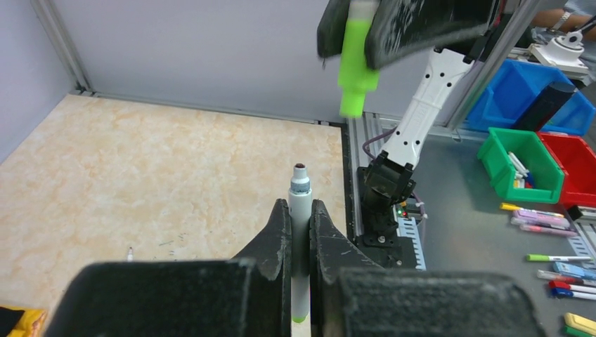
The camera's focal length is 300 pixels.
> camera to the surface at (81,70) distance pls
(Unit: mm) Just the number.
795
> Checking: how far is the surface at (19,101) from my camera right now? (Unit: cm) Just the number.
65.2
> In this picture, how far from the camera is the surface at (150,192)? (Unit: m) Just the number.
0.606
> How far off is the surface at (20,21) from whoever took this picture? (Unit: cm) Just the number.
63.9
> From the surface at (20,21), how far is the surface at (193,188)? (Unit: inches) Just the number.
20.2
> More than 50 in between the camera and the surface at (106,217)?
no
